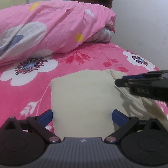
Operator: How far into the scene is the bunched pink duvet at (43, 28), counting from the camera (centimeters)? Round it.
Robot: The depth is 31 centimeters.
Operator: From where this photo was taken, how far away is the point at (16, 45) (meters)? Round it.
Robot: Roughly 0.27 meters.
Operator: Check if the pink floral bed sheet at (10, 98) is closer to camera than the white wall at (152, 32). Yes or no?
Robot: Yes.
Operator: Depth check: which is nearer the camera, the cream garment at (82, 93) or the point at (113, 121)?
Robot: The point at (113, 121) is the nearer one.
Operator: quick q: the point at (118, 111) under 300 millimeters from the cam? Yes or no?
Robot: Yes.
